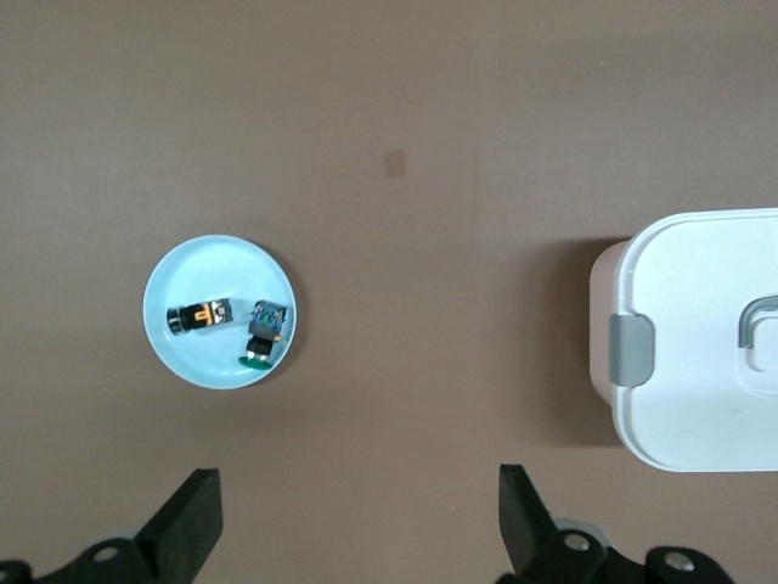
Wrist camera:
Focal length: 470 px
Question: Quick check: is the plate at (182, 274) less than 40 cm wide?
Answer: yes

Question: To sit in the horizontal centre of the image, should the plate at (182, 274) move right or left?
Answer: right

